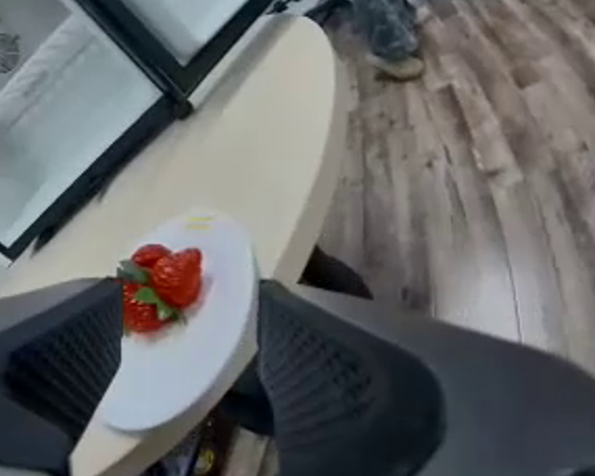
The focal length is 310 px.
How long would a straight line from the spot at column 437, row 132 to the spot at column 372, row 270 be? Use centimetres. Somewhere around 54.0 centimetres.
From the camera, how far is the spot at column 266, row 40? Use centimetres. That's 41.6 centimetres.
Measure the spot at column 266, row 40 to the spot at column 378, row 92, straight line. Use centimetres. I'd say 109.6 centimetres.
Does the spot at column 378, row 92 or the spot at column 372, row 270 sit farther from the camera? The spot at column 378, row 92 sits farther back.
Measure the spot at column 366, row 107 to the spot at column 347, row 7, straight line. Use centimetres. approx 115.0 centimetres
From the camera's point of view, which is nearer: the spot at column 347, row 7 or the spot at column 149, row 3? That would be the spot at column 149, row 3.
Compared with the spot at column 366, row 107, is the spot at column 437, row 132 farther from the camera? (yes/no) No.
